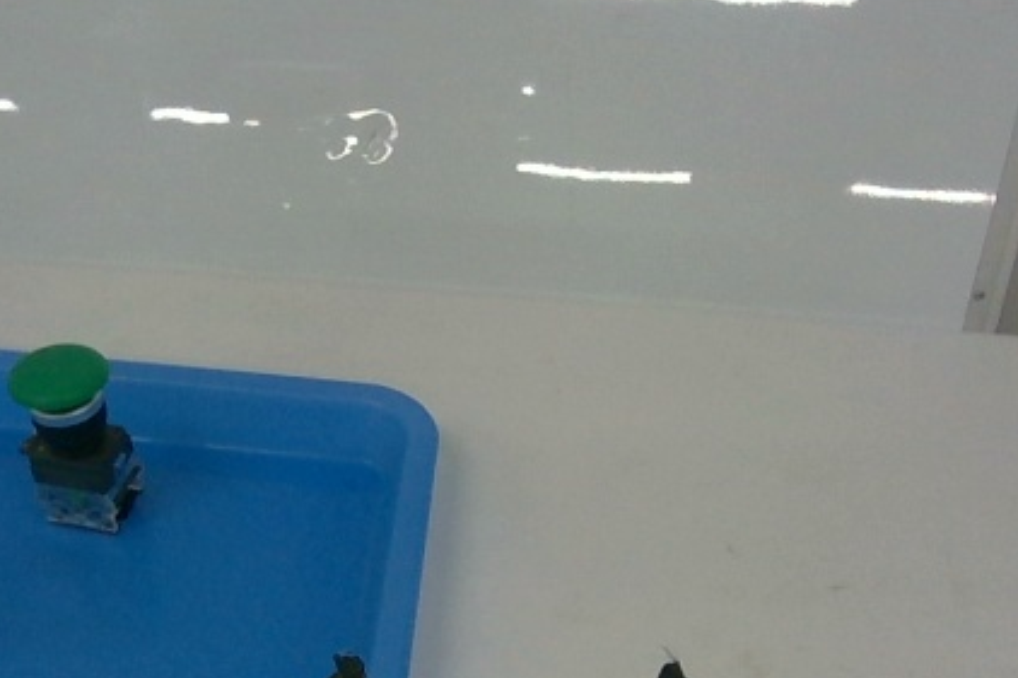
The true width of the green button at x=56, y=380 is 0.039 m.
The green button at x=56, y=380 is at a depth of 0.374 m.
